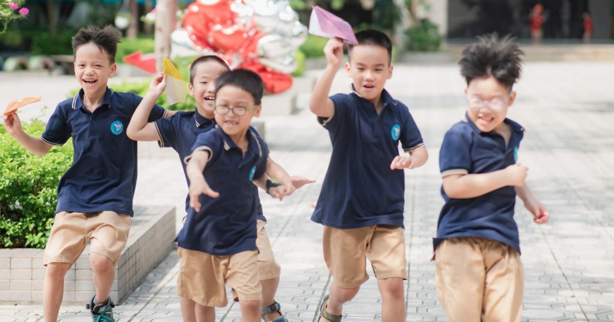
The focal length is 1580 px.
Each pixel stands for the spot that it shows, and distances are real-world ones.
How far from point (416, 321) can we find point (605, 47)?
61666 millimetres

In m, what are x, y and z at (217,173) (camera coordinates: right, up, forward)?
(-0.39, -0.05, 6.98)

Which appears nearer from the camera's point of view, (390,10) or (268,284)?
(268,284)

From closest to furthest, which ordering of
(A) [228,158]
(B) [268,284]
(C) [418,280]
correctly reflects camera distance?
(A) [228,158] → (B) [268,284] → (C) [418,280]

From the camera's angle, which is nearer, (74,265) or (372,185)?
(372,185)

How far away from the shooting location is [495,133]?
6.88 metres

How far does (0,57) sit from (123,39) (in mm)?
5765

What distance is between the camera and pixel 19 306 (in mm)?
9602

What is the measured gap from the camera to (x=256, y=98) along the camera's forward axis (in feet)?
23.1

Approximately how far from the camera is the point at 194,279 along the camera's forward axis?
7.28m

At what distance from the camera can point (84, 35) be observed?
27.2 ft

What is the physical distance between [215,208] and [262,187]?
53cm

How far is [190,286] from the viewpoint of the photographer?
289 inches

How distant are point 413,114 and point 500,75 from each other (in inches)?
901

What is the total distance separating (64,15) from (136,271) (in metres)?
62.5

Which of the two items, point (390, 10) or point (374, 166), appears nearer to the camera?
point (374, 166)

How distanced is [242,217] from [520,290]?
128cm

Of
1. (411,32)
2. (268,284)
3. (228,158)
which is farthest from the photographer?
(411,32)

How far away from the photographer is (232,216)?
7035 millimetres

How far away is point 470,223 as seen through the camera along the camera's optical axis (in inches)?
269

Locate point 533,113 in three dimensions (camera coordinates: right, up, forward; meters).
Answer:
(4.37, 0.92, 30.48)

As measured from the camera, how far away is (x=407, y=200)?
16.2 meters

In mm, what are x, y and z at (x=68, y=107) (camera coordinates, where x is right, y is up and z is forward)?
(-1272, 285, 8422)
